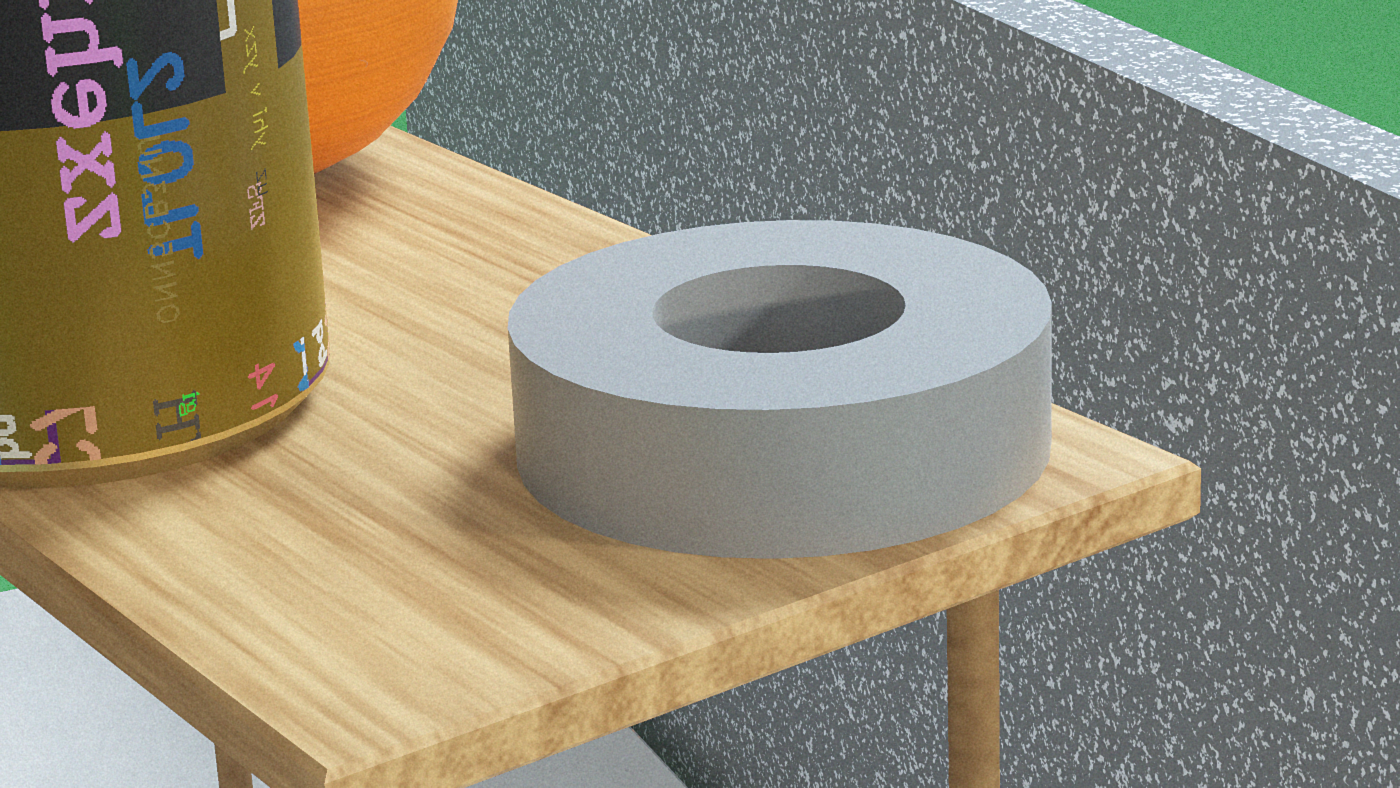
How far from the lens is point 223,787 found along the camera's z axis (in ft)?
2.087

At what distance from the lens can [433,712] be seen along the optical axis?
331 millimetres

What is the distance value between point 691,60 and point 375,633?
0.421 meters

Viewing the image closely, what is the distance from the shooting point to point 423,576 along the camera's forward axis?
364 millimetres

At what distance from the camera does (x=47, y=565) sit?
37.2cm

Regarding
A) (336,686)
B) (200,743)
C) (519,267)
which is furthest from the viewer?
(200,743)

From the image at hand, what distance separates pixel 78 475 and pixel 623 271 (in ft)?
0.245

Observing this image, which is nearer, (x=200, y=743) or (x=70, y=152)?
(x=70, y=152)

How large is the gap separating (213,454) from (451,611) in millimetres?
59

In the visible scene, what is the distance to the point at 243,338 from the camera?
39.4 centimetres

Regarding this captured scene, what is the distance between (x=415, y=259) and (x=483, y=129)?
0.444 m

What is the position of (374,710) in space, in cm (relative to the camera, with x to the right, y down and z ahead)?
(-3.5, 3.4, 33.2)

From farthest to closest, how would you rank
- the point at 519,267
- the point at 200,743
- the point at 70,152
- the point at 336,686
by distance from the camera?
1. the point at 200,743
2. the point at 519,267
3. the point at 70,152
4. the point at 336,686

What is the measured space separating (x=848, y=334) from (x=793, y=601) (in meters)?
0.061

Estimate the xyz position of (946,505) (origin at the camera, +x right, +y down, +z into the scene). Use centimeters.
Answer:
(2.9, 1.3, 36.8)

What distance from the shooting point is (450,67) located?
927mm

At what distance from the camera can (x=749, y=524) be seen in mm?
363

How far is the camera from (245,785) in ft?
2.088

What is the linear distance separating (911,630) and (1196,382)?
5.99 inches

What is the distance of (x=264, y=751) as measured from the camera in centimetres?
33.1

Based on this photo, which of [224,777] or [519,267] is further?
[224,777]

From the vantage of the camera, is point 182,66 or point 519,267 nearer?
point 182,66

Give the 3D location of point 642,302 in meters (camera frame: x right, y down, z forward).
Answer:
(-0.007, -0.012, 0.392)
